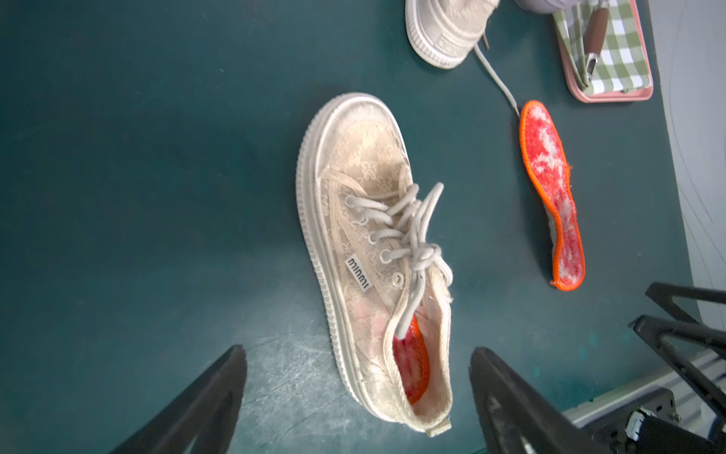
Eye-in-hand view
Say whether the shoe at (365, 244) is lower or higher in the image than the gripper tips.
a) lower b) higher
b
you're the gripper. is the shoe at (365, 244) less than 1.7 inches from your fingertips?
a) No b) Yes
a
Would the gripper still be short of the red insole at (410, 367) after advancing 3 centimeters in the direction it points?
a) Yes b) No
a
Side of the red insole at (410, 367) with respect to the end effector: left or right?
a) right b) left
a
